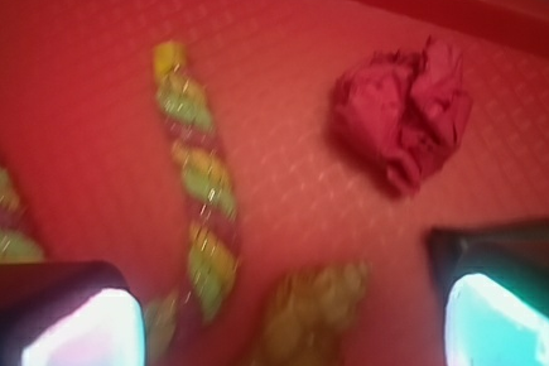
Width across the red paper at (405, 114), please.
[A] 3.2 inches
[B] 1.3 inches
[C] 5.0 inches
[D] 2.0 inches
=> [D]
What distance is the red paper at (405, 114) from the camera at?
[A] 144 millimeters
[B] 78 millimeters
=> [A]
